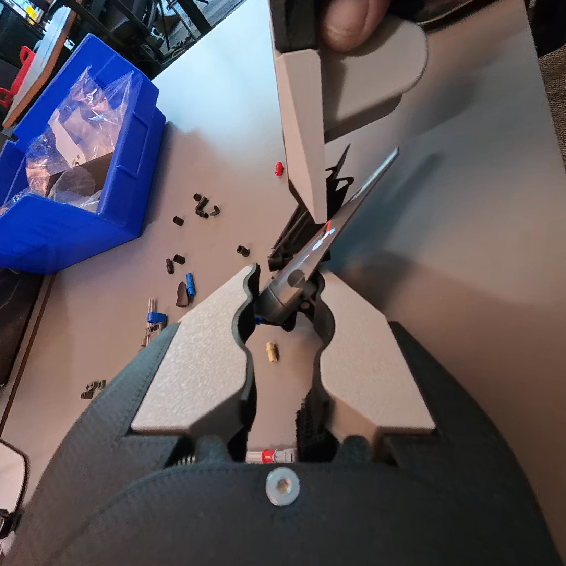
1. Relative to the spot at pixel x=254, y=110, how far back does the spot at pixel x=179, y=38 sit (centimetres)? Roughly is fine. Digits only.
229
2. Which is more close to camera, the spot at pixel x=525, y=286 or the spot at pixel x=94, y=284?
spot at pixel x=525, y=286
3. Does the gap between the lens and the spot at pixel x=296, y=369 exceed 40 cm? Reply YES or NO.
NO
4. Give me the depth of the spot at pixel x=354, y=279. Use centimetres. Roughly is fine. Digits only.
16
